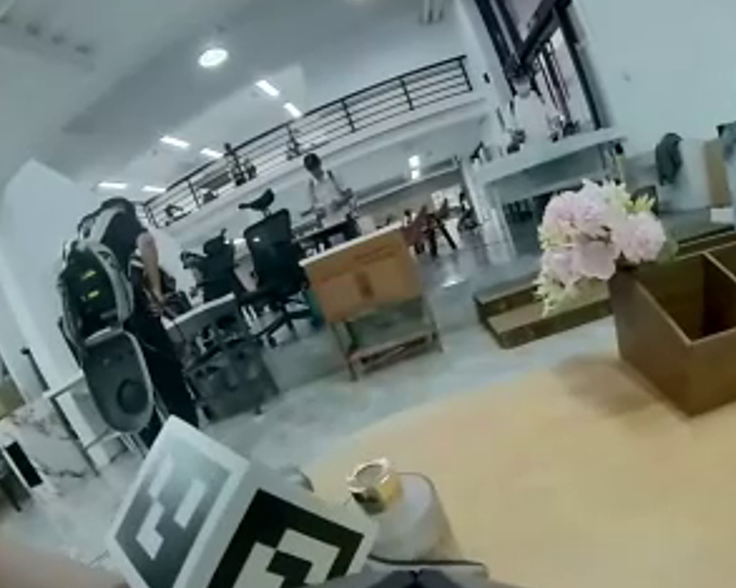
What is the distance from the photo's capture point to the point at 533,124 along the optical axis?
3000 mm

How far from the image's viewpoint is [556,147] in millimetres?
2543

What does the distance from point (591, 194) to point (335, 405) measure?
1.786 m

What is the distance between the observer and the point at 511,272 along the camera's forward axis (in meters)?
2.275

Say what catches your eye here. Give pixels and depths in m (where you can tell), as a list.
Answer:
- wooden box [727, 322]
- container [375, 493]: 0.199 m

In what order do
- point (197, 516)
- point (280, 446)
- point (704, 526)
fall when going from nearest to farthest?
1. point (197, 516)
2. point (704, 526)
3. point (280, 446)

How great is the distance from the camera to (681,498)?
0.175 metres

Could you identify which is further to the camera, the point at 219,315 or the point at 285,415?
the point at 219,315

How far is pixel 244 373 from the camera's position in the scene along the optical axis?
8.327ft

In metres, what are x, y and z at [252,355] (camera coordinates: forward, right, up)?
(2.598, -0.807, -0.406)

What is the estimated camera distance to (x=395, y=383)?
6.219 ft

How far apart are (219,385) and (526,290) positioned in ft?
6.709

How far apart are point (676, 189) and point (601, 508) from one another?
285.2 centimetres

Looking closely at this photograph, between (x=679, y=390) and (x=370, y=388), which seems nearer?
(x=679, y=390)

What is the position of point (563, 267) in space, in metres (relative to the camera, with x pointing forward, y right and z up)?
(0.371, 0.202, 0.034)

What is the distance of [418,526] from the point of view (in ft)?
0.626

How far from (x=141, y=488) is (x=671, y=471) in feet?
1.082

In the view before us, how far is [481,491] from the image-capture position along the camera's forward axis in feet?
0.904
